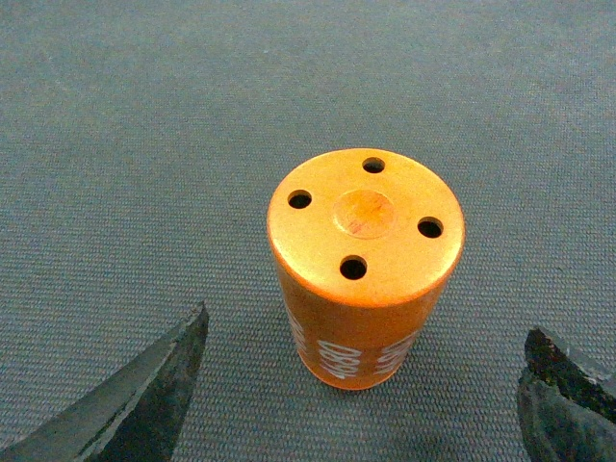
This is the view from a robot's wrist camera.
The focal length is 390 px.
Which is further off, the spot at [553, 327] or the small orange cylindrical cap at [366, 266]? the spot at [553, 327]
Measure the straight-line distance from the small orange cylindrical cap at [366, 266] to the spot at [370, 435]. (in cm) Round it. around 8 cm
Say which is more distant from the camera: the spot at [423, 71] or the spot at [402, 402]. the spot at [423, 71]
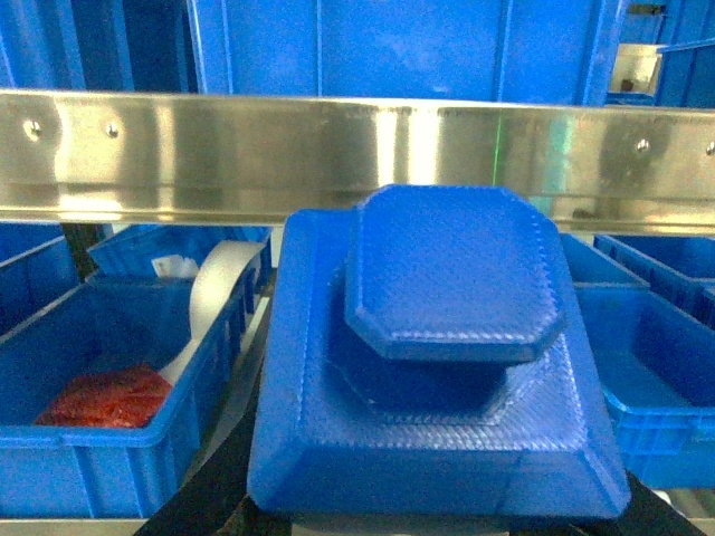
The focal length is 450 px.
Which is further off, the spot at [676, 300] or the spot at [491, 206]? the spot at [676, 300]
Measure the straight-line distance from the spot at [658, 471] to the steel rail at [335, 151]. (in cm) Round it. around 71 cm
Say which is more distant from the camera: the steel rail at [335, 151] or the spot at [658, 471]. the spot at [658, 471]
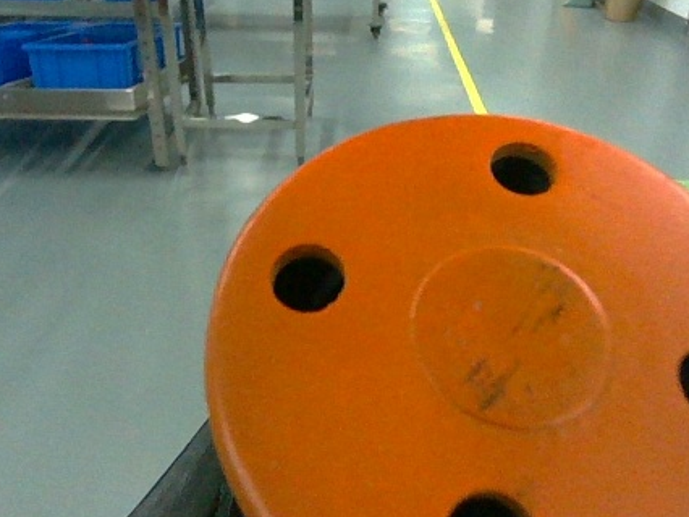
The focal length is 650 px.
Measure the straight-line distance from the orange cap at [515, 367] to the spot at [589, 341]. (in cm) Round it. around 1 cm
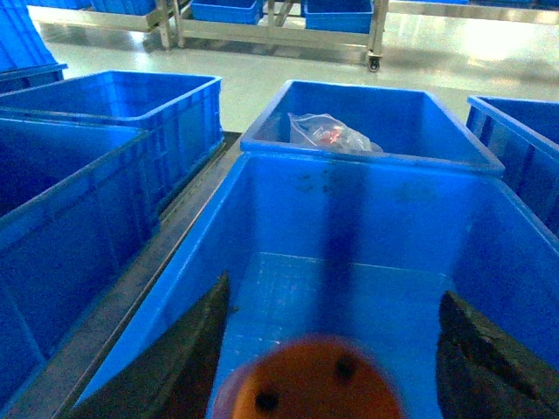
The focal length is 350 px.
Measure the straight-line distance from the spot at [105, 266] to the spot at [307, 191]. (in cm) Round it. around 27 cm
